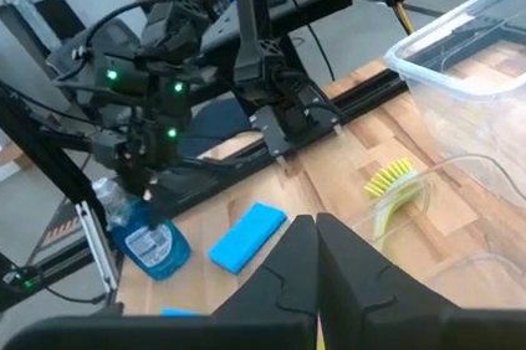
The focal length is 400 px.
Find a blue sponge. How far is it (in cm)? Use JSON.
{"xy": [243, 241], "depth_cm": 53.2}
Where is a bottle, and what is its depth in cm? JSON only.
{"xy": [157, 248], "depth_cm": 54.8}
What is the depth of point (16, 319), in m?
2.369
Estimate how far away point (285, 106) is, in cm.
66.1
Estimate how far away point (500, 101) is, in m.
0.309
